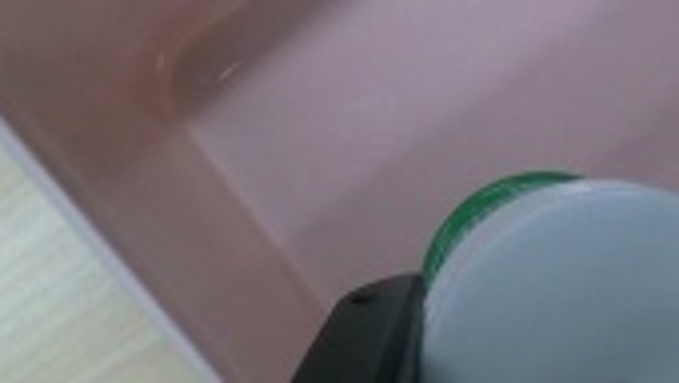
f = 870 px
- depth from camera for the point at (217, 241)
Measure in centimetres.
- 23.5 centimeters
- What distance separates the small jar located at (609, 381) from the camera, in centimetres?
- 8.2 centimeters
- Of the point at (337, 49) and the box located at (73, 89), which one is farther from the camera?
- the point at (337, 49)
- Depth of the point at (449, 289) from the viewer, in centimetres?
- 8.5 centimeters
